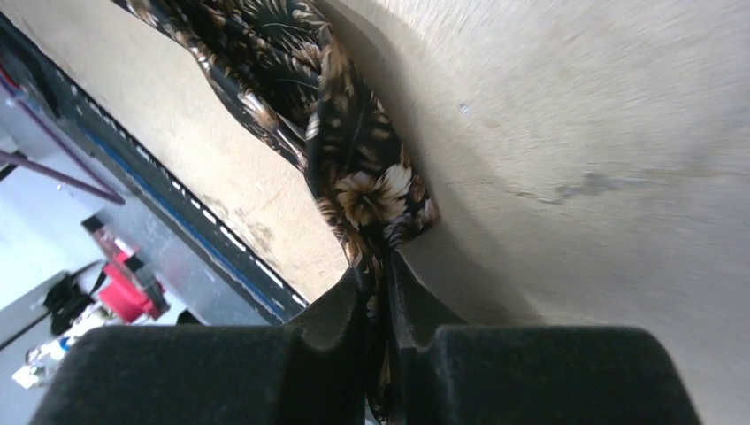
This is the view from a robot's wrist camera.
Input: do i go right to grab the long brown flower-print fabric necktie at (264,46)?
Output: no
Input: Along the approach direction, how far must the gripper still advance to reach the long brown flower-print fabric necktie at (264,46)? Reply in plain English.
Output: To be level with the long brown flower-print fabric necktie at (264,46), the gripper must still advance 3.6 cm.
